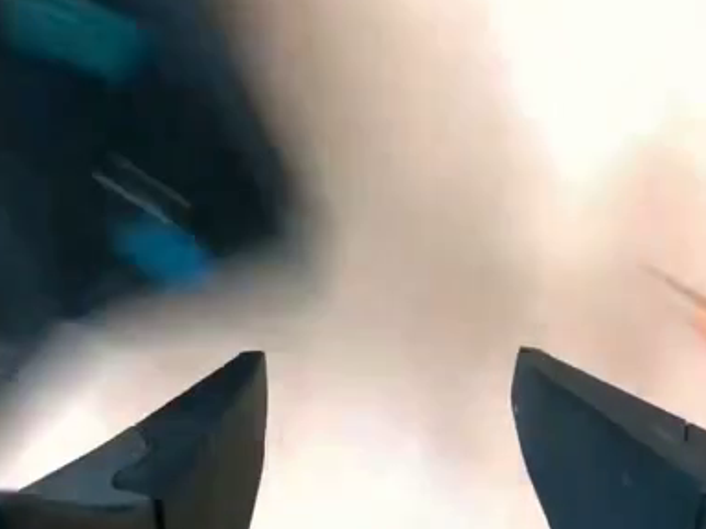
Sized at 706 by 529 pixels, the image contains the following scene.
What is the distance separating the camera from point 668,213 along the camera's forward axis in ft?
0.47

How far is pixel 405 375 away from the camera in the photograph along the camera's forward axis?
0.499ft

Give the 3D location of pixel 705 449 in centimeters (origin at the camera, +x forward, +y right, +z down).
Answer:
(6.9, 4.1, 2.1)

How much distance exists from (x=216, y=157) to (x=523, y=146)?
0.250 feet

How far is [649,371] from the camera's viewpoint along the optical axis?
14.6 centimetres

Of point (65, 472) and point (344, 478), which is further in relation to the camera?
point (344, 478)

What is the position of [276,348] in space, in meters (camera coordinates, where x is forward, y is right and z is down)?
(0.155, -0.020, 0.022)

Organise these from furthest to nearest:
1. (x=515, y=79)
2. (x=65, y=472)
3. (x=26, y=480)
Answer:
(x=26, y=480) > (x=515, y=79) > (x=65, y=472)

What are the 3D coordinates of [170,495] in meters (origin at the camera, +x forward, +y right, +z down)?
(0.059, -0.019, 0.023)

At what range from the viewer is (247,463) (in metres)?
0.09

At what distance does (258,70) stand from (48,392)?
10.3 cm

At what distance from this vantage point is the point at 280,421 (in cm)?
15.6

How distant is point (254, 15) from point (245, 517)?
11.7 centimetres

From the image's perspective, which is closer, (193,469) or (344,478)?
(193,469)

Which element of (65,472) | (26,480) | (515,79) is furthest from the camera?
(26,480)

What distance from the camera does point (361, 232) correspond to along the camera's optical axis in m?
0.15

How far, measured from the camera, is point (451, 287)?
149 mm

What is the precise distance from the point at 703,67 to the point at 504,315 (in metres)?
0.07

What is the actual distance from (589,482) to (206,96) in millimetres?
122

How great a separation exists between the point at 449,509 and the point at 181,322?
3.38 inches

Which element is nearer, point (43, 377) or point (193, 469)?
point (193, 469)

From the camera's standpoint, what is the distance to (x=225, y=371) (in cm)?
9.4

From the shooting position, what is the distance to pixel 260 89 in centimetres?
15.0
